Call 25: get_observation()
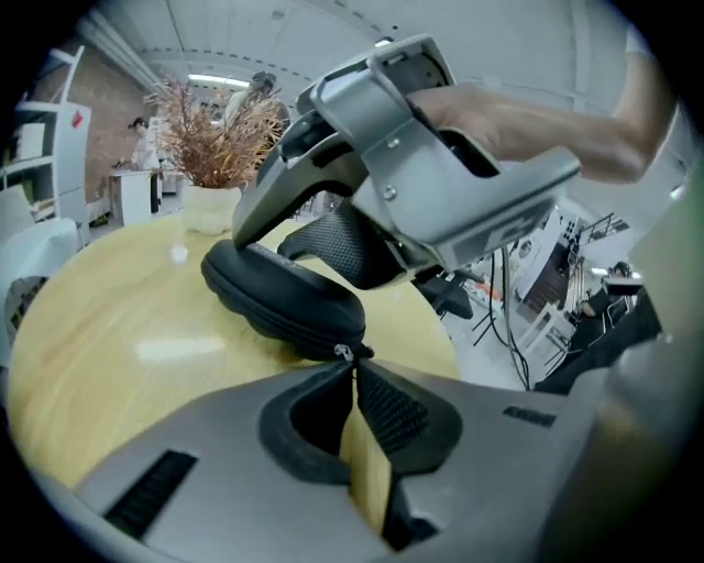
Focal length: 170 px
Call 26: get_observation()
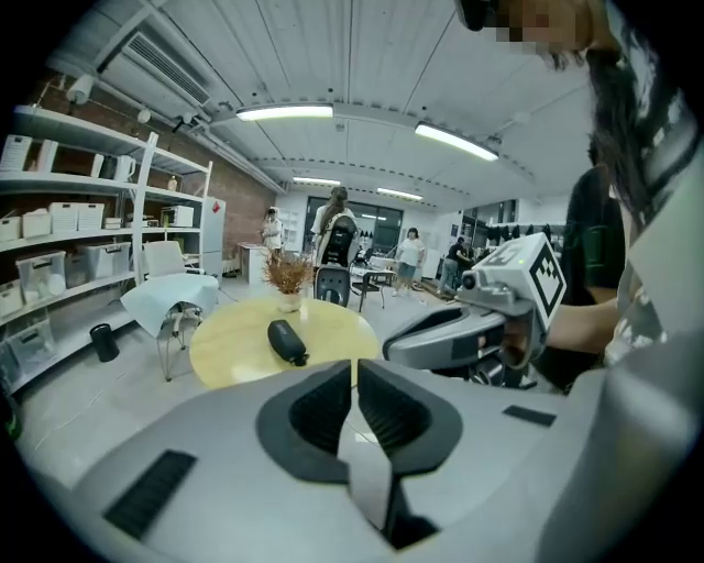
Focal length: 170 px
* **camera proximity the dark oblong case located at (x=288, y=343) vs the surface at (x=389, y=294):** The dark oblong case located at (x=288, y=343)
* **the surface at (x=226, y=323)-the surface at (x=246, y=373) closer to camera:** The surface at (x=246, y=373)
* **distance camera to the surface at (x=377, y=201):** 4.37 meters
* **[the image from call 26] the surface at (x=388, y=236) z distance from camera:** 4.54 meters
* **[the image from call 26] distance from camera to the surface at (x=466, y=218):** 4.67 meters
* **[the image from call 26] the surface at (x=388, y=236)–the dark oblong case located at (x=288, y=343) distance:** 4.53 meters
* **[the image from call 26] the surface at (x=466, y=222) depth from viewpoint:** 4.69 meters
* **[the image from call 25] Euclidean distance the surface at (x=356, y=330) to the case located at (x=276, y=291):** 0.06 meters
